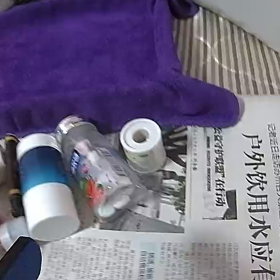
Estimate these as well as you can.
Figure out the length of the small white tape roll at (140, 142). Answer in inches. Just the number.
1.6

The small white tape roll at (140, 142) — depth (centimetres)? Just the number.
21.4

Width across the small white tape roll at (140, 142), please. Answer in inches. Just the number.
1.1

